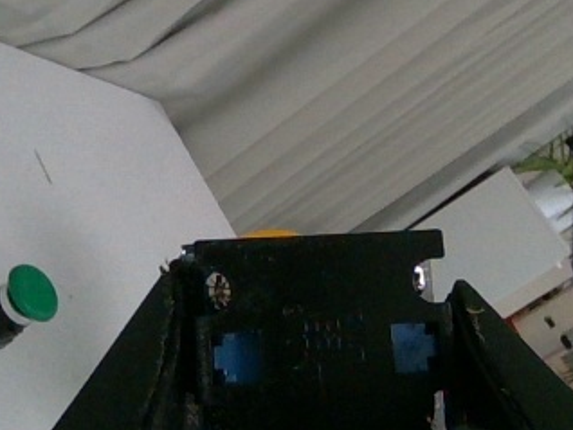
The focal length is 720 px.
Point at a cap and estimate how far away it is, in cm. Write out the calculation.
Location: (33, 295)
Opposite edges: (10, 271), (52, 313)
Size in pixels = √((52 − 10)² + (313 − 271)²) = 59 px
Real size ≈ 3.7 cm
Distance from the camera = focal length × real size ÷ size in pixels = 720 × 3.7 ÷ 59 = 45.2 cm
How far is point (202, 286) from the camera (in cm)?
9.2
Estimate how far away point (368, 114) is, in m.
1.29
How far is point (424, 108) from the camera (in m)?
1.40
